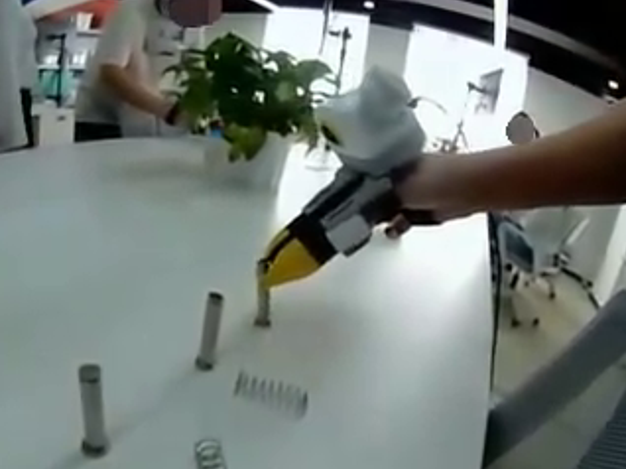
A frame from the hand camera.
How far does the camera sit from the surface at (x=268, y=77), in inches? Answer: 31 inches.
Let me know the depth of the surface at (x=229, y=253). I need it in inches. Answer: 20 inches.
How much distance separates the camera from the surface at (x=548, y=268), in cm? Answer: Approximately 275 centimeters.
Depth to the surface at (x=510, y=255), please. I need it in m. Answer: Maybe 2.84 meters.
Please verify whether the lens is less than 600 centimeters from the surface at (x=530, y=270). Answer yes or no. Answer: yes
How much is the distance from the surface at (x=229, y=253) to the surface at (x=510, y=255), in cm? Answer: Estimated: 281 centimeters.
